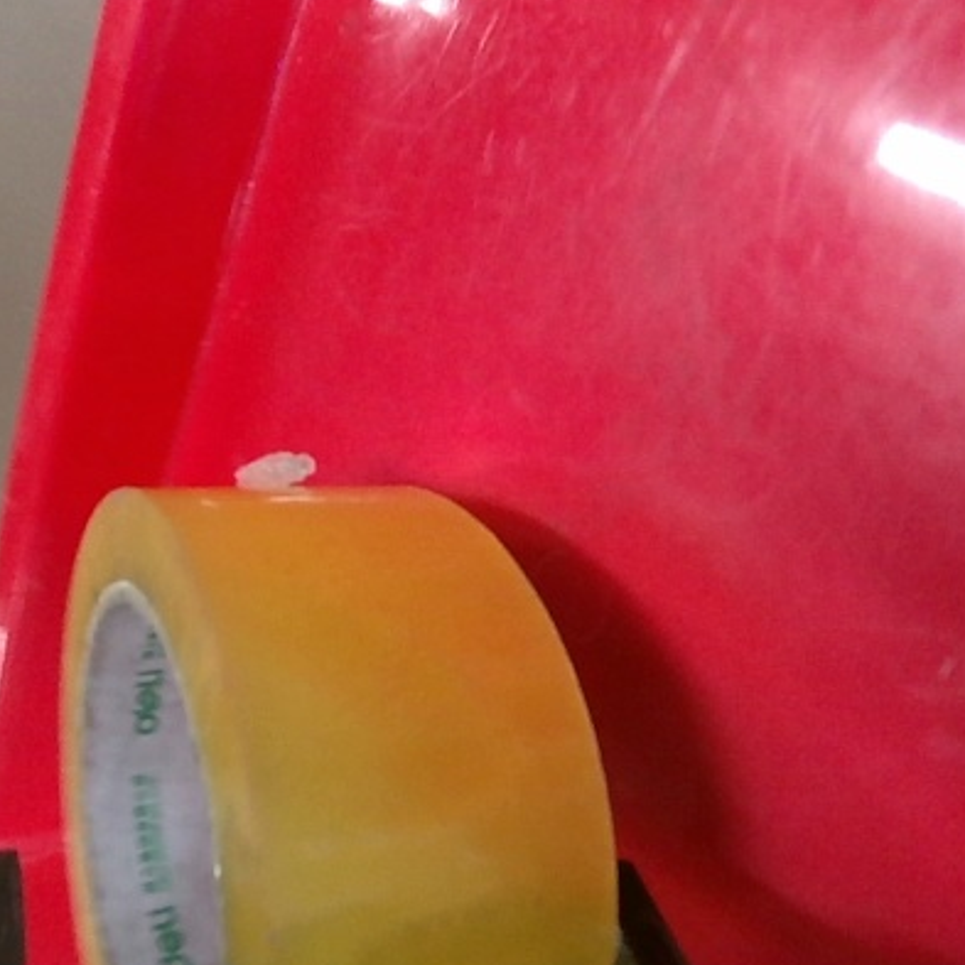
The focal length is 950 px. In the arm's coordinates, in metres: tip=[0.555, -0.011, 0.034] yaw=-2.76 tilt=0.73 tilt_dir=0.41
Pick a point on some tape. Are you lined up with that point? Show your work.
Tape: pixel (337, 801)
Going straight down, the gripper lands at: (433, 814)
Error right in the picture ≈ 0.038 m, after correcting for the viewing angle (in raw pixels, the point is left of the landing spot)
Error up in the picture ≈ 0.035 m
Picture right, in the arm's axes = (cos(yaw), sin(yaw)) = (cos(-2.76), sin(-2.76)) = (-0.928, -0.372)
Picture up, in the arm's axes = (-sin(yaw), cos(yaw)) = (0.372, -0.928)
Move = error right * picture right + error up * picture up = 0.038 * (-0.928, -0.372) + 0.035 * (0.372, -0.928) = (-0.022, -0.047) m
Target = tip + move = (0.555, -0.011) + (-0.022, -0.047) = (0.533, -0.058) m
Length of the move = sqrt((-0.022)^2 + (-0.047)^2) = 0.052 m
Lined up (within 0.02 m)? 0.052 >= 0.02, so no
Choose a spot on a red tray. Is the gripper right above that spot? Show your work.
Red tray: pixel (725, 261)
Going straight down, the gripper lands at: (433, 814)
Error right in the picture ≈ 0.055 m
Error up in the picture ≈ 0.102 m
Picture right, in the arm's axes = (cos(yaw), sin(yaw)) = (cos(-2.76), sin(-2.76)) = (-0.928, -0.372)
Picture up, in the arm's axes = (-sin(yaw), cos(yaw)) = (0.372, -0.928)
Move = error right * picture right + error up * picture up = 0.055 * (-0.928, -0.372) + 0.102 * (0.372, -0.928) = (-0.013, -0.115) m
Target = tip + move = (0.555, -0.011) + (-0.013, -0.115) = (0.542, -0.126) m
Length of the move = sqrt((-0.013)^2 + (-0.115)^2) = 0.116 m
Lined up (within 0.02 m)? 0.116 >= 0.02, so no
